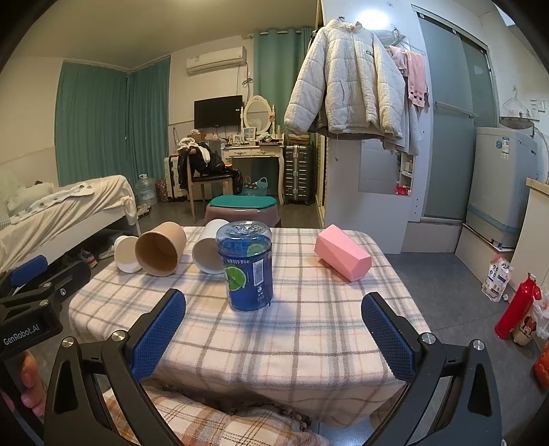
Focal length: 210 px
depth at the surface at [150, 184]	261.8 cm
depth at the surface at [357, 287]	31.4 cm
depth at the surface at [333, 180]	125.7 cm
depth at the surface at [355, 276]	32.1 cm
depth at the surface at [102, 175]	250.1 cm
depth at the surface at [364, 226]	134.6 cm
